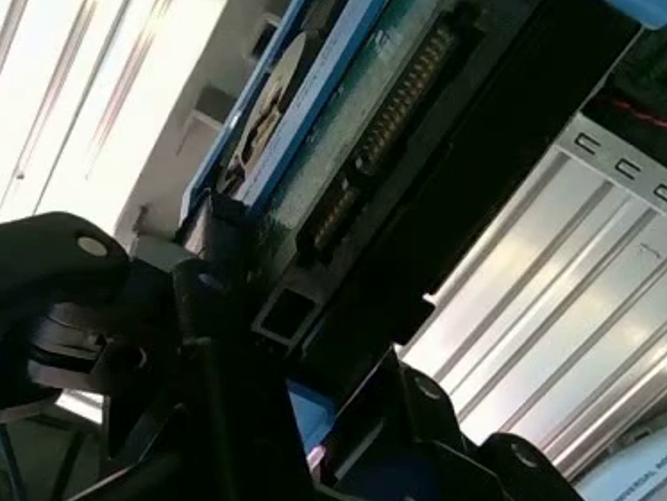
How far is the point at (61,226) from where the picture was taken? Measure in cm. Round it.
The camera is 11 cm from the point at (61,226).
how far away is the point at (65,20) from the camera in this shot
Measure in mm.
Estimated at 442 mm.
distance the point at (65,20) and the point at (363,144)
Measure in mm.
Straight line: 392 mm.
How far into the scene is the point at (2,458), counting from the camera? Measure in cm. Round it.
Its depth is about 159 cm.
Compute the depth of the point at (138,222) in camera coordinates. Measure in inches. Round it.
That's 19 in.
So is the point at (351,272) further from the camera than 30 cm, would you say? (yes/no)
no
